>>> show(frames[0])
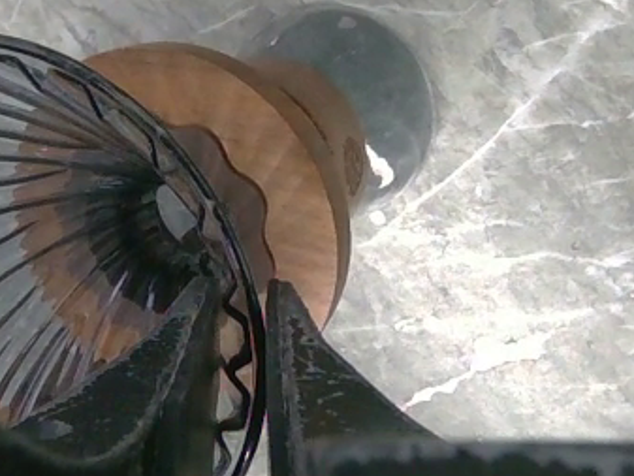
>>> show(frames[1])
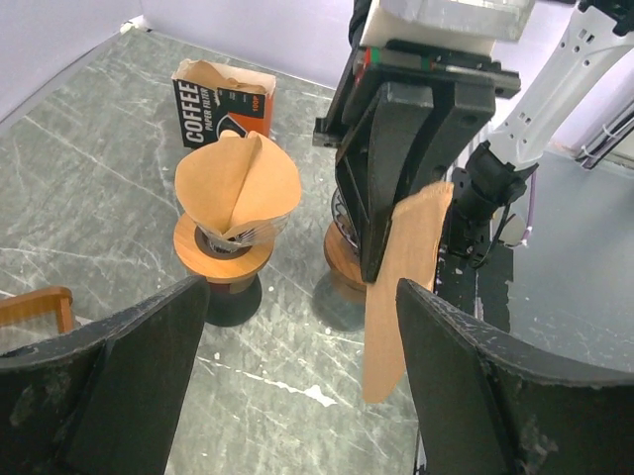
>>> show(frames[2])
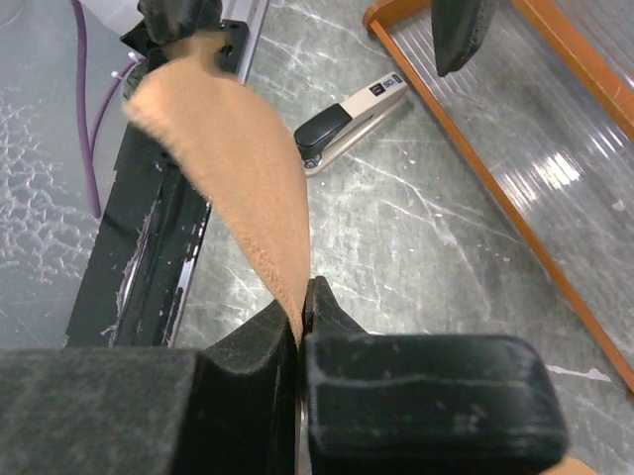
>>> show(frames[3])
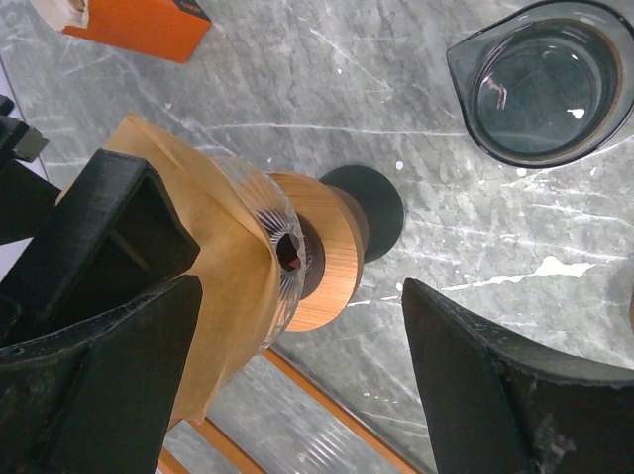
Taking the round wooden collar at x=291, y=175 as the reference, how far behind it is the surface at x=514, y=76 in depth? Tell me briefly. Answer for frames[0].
My estimate is 11.4 cm.
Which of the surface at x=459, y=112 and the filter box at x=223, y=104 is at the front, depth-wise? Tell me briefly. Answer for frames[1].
The surface at x=459, y=112 is closer.
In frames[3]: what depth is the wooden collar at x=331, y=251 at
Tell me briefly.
It's 22.1 cm away.
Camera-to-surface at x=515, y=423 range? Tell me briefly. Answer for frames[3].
7.4 cm from the camera.
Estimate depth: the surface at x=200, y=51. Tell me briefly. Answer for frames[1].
Depth: 80.7 cm.
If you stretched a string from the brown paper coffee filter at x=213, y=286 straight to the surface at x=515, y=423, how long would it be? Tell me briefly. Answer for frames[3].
approx 13.5 cm
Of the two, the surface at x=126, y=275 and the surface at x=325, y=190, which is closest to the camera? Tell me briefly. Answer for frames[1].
Pretty sure it's the surface at x=126, y=275.
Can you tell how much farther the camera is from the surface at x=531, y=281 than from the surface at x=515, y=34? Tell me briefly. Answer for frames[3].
My estimate is 12.8 cm.
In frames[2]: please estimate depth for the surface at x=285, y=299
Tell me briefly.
Roughly 10.0 cm.
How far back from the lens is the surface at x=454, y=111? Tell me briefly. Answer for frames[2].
Maybe 44.6 cm.
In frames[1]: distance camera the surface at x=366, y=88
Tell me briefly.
That's 17.6 cm.
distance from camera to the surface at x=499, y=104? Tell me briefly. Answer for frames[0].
Estimated at 29.6 cm.
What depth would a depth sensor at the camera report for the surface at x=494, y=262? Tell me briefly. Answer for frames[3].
Estimated at 32.1 cm.
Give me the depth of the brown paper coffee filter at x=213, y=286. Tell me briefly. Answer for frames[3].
About 17.7 cm from the camera.
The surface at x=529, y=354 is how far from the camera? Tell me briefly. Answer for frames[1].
Maybe 8.0 cm.
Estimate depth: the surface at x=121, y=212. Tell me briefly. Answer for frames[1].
Roughly 55.4 cm from the viewpoint.
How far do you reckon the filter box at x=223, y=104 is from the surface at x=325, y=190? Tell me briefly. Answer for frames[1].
Looks like 20.7 cm.
